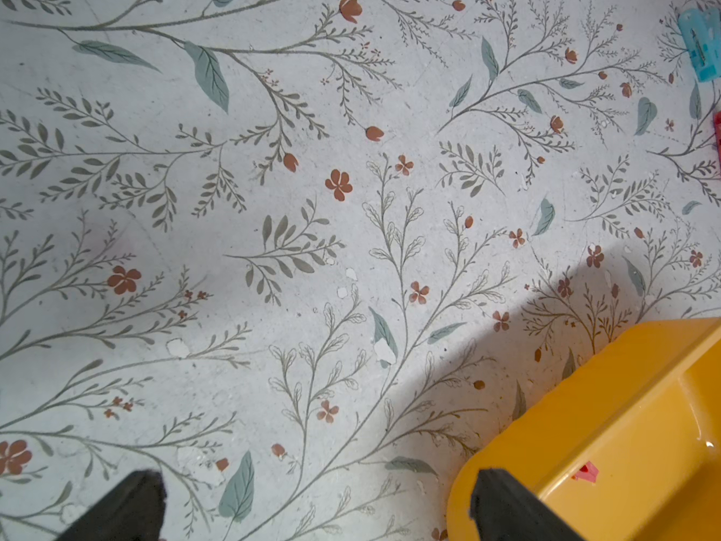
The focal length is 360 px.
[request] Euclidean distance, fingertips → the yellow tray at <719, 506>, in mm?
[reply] 346 mm
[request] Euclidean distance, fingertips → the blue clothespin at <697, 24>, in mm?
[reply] 449 mm
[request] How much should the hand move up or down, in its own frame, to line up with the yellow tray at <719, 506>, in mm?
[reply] down by 170 mm
